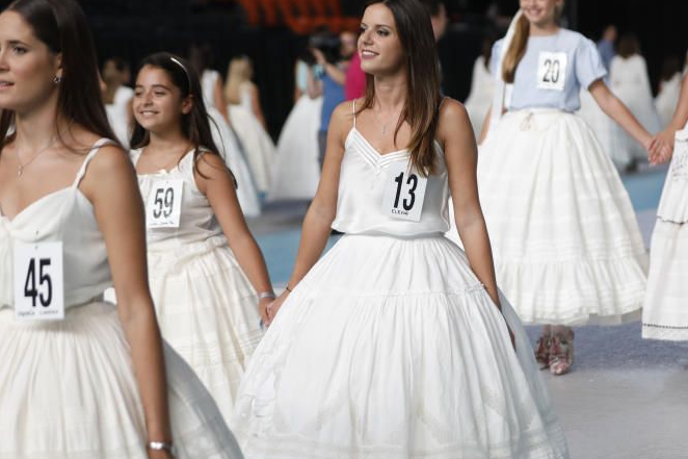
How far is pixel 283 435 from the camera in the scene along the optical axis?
208 inches

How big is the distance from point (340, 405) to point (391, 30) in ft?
2.71

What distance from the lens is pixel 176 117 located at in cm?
697

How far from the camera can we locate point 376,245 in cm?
543

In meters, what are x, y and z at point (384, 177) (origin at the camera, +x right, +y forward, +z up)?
(0.09, 5.42, 0.11)

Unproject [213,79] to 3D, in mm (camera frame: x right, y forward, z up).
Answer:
(-1014, 19338, 1163)

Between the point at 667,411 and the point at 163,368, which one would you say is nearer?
the point at 163,368

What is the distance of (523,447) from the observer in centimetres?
516

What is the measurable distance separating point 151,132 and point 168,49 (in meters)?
15.2

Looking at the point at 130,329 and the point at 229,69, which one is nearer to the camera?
the point at 130,329

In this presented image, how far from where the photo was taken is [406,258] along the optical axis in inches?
211

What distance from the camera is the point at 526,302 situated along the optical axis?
883cm

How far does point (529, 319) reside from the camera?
8745 mm

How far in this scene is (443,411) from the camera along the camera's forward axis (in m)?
5.06

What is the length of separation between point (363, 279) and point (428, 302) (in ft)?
0.63

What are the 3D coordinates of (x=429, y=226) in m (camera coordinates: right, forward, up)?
(0.19, 5.44, 0.01)

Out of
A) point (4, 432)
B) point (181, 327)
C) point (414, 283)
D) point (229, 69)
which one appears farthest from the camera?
point (229, 69)

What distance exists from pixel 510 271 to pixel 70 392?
542 centimetres

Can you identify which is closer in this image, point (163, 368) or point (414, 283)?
point (163, 368)

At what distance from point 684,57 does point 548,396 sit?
28.8m

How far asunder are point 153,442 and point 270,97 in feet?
70.4

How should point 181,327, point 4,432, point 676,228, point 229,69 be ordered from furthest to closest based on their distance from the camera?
point 229,69
point 676,228
point 181,327
point 4,432

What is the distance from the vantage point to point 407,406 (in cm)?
510
